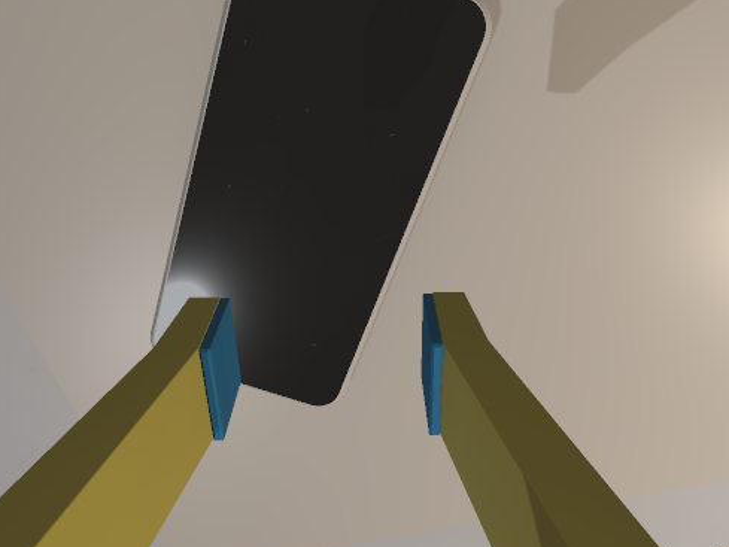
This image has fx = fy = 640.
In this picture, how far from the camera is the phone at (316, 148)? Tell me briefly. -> Maybe 206 mm.
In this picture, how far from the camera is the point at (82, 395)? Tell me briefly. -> Maybe 267 mm.
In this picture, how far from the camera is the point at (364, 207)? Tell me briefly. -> Maybe 214 mm.
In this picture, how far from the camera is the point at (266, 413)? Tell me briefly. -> Maybe 266 mm.
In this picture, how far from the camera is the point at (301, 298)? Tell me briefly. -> Maybe 231 mm.
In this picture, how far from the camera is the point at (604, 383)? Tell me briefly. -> Maybe 250 mm.
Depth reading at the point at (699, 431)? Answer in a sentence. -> I'd estimate 257 mm.
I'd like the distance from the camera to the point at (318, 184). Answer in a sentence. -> The camera is 212 mm from the point at (318, 184).
